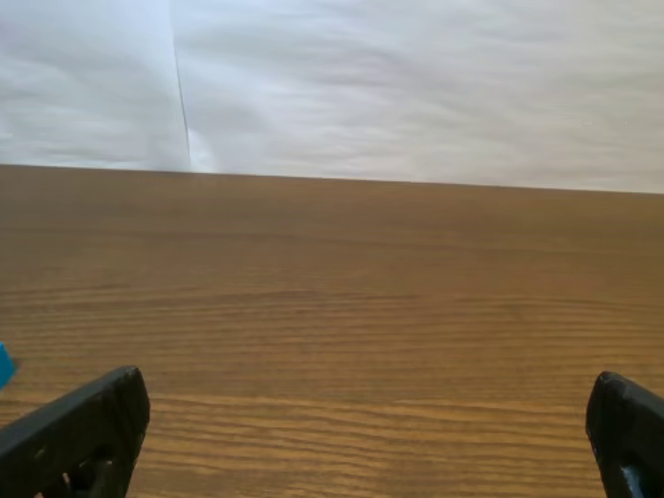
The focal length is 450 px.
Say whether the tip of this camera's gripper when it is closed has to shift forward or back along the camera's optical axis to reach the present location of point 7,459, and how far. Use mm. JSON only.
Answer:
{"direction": "back", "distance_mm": 31}

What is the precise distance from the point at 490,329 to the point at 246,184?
38.1 centimetres

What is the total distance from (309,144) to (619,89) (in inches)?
16.08

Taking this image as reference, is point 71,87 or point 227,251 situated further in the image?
point 71,87

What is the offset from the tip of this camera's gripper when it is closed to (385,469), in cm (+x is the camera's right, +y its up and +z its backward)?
(2.5, -10.1, -16.9)

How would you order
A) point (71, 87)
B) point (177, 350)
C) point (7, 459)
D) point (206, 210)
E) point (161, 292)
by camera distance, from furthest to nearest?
point (71, 87), point (206, 210), point (161, 292), point (177, 350), point (7, 459)

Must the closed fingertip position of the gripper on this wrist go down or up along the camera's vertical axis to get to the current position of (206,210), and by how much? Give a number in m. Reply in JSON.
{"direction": "up", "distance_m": 0.077}

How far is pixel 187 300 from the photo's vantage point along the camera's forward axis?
1.336 ft

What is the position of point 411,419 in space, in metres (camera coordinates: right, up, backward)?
(0.053, -0.114, -0.298)

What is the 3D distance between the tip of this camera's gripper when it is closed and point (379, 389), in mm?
235

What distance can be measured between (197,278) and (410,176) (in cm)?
33.6

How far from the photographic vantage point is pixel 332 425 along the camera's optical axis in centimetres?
29.5

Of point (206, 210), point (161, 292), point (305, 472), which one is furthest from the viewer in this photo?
point (206, 210)

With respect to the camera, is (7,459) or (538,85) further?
(538,85)

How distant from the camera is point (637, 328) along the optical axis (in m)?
0.377

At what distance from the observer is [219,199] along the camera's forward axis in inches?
22.74

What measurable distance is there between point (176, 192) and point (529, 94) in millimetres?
469

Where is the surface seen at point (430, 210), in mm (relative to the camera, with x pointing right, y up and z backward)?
(125, 48, -563)

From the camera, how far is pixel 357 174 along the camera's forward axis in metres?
0.638

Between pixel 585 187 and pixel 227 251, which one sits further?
pixel 585 187

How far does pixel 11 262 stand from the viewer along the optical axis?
0.455m

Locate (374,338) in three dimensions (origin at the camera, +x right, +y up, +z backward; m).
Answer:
(0.035, -0.073, -0.367)

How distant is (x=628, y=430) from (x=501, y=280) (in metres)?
0.377

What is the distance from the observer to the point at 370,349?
1.169ft

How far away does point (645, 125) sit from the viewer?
577 millimetres

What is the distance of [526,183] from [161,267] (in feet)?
1.608

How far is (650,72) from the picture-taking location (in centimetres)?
54.3
